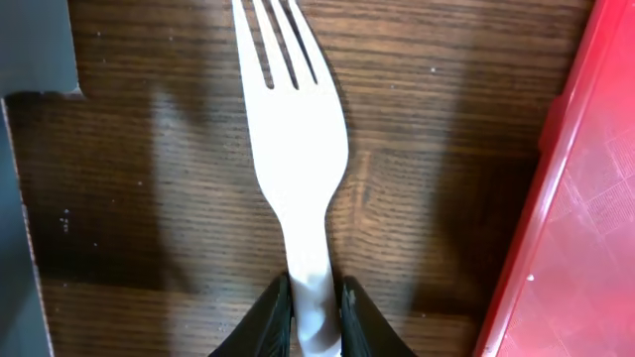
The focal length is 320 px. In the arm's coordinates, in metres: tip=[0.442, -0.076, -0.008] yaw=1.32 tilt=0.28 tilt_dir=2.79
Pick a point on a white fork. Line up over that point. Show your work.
White fork: at (294, 115)
Where the gripper would land: (314, 293)
Offset right in the image ≈ -0.006 m
Offset up in the image ≈ 0.051 m
Image right, in the arm's axes = (cos(yaw), sin(yaw)) = (cos(1.32), sin(1.32)) = (0.248, 0.969)
Image up, in the arm's axes = (-sin(yaw), cos(yaw)) = (-0.969, 0.248)
Move = offset right × image right + offset up × image up = -0.006 × (0.248, 0.969) + 0.051 × (-0.969, 0.248) = (-0.051, 0.007) m
Goal = tip + move = (0.442, -0.076) + (-0.051, 0.007) = (0.391, -0.069) m
Length of the move = √((-0.051)² + 0.007²) = 0.051 m
Lined up to begin with (within 0.02 m)? 0.051 ≥ 0.02, so no
